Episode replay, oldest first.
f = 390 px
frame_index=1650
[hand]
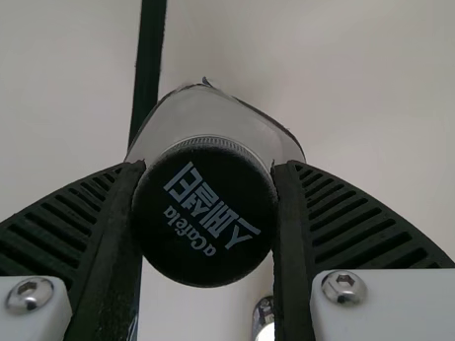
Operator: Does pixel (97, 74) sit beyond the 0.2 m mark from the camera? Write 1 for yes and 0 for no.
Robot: 1
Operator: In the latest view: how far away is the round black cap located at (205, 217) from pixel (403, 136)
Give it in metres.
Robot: 0.25
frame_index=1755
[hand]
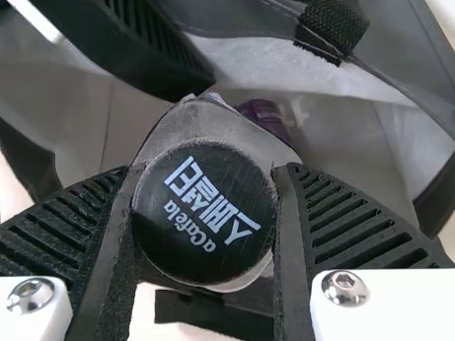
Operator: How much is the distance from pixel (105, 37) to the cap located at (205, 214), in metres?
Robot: 0.10
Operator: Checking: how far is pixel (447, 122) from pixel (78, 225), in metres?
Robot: 0.17
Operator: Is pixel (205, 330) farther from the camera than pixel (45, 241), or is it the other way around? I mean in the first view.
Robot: pixel (205, 330)
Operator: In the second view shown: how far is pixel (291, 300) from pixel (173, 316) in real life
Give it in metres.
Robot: 0.30
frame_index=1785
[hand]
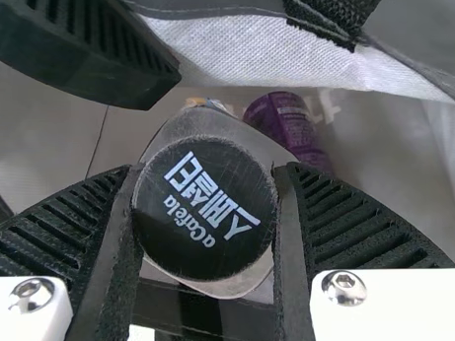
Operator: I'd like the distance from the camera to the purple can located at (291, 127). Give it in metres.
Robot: 0.29
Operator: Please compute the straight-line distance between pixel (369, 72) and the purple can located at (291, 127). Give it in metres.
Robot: 0.15
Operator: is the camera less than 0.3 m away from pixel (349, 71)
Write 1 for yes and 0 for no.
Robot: 1
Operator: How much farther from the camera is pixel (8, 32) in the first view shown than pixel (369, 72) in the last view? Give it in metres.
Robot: 0.14
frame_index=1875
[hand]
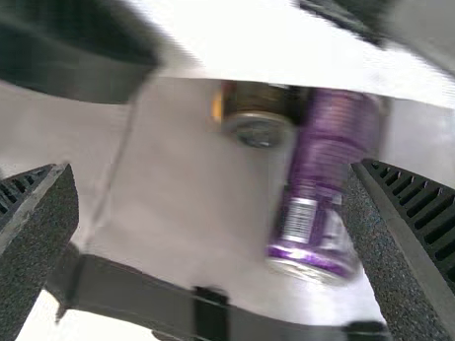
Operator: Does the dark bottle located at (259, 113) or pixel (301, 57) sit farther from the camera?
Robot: dark bottle located at (259, 113)
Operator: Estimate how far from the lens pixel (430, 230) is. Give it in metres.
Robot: 0.08
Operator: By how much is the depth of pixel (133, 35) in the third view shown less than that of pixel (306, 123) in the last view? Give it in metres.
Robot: 0.14
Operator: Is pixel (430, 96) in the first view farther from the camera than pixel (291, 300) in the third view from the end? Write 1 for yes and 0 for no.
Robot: 1
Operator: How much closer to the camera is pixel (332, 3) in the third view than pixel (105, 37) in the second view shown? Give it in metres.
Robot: 0.05
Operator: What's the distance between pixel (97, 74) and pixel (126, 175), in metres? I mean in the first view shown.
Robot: 0.21
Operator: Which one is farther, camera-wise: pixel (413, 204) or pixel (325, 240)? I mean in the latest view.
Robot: pixel (325, 240)
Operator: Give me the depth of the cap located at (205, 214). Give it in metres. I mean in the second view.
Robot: 0.10
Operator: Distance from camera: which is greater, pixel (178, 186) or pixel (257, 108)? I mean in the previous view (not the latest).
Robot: pixel (257, 108)
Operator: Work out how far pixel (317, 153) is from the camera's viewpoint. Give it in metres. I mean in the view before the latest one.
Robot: 0.28
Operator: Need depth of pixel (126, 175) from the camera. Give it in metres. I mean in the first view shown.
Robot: 0.11
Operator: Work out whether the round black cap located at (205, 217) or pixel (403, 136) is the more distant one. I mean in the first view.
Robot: pixel (403, 136)
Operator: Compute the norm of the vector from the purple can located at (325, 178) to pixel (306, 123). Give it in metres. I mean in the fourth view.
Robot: 0.05
